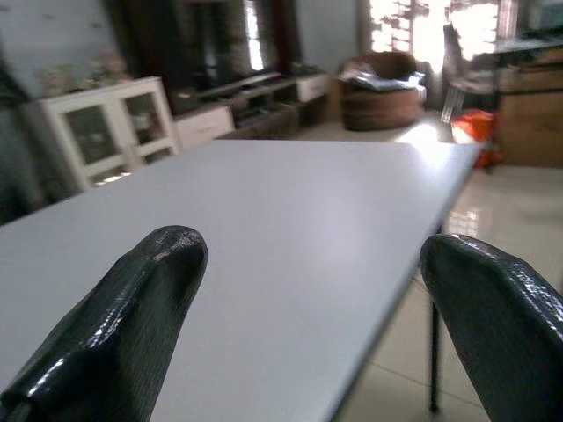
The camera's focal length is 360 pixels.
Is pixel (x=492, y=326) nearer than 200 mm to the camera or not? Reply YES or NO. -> YES
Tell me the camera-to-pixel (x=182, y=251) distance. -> Around 88 mm.
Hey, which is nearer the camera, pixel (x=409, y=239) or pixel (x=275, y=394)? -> Pixel (x=275, y=394), it seems.
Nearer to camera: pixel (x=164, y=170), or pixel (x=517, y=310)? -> Pixel (x=517, y=310) is the nearer one.
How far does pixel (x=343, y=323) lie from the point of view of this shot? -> 307 mm.
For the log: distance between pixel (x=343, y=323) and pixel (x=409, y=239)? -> Roughly 151 mm in a straight line.
